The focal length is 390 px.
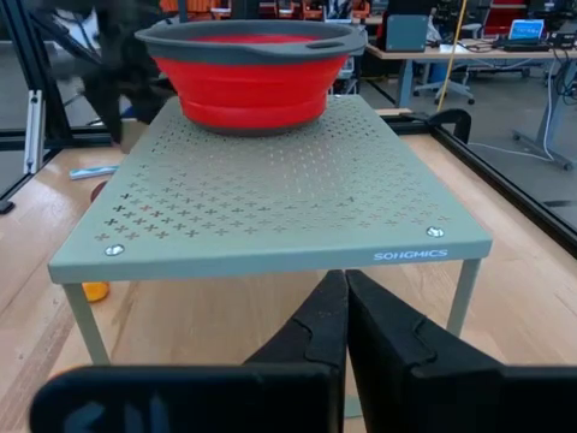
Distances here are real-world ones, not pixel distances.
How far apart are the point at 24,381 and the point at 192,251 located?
0.740 ft

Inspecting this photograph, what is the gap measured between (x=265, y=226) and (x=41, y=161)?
2.037ft

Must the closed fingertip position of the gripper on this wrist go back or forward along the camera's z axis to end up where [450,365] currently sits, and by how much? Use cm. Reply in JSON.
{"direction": "back", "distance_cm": 5.3}

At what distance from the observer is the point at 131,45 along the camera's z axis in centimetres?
51.4

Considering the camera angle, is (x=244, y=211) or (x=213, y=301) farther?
(x=213, y=301)

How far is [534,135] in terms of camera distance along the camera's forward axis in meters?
3.211

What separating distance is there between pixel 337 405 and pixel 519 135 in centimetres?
368.3

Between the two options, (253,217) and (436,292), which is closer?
(253,217)

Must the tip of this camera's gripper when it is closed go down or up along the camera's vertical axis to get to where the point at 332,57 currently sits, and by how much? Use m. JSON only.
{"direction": "up", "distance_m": 0.132}

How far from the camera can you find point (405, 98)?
2.643 metres

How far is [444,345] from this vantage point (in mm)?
62

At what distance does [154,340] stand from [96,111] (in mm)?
325

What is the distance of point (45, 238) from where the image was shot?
486 millimetres

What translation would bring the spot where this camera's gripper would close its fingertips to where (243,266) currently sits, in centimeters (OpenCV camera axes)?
(-3.8, 0.7, 9.1)

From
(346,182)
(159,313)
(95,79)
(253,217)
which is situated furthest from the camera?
(95,79)

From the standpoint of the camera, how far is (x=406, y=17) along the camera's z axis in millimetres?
2101

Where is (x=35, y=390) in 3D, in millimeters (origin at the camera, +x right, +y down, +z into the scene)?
(-196, 135, 305)

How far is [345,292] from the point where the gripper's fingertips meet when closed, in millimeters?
21

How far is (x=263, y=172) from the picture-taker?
0.279 metres

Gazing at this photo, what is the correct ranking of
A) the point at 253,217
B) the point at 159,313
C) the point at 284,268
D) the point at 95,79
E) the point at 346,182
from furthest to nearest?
the point at 95,79 > the point at 159,313 > the point at 346,182 > the point at 253,217 > the point at 284,268

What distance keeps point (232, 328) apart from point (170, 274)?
176 mm

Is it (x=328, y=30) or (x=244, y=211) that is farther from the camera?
(x=328, y=30)

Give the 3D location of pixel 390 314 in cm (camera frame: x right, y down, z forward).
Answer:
(2.0, 1.9, 7.5)

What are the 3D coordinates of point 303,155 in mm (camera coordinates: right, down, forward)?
(12, -47, 303)

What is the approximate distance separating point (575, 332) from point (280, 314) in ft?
0.887

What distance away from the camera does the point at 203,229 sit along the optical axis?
0.219 metres

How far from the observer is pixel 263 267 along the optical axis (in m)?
0.201
